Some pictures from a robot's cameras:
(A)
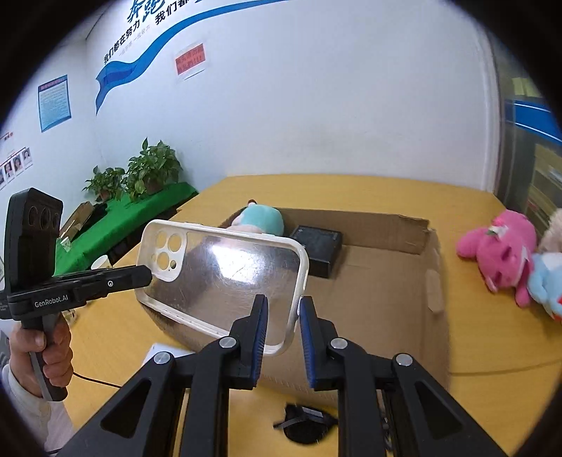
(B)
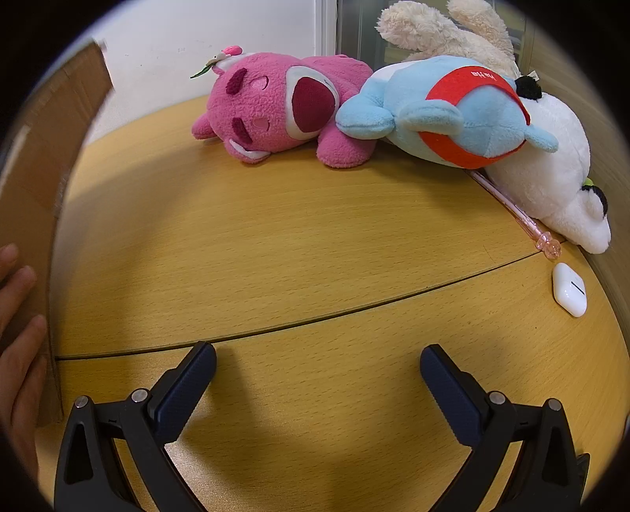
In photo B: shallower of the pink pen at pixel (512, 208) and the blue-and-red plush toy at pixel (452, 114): The blue-and-red plush toy
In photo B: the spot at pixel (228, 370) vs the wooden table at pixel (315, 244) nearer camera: The spot at pixel (228, 370)
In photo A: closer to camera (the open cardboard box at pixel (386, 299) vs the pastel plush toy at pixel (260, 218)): The open cardboard box
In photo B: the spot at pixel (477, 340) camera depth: 106 mm
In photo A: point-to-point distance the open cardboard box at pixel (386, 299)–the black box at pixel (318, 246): 162 mm
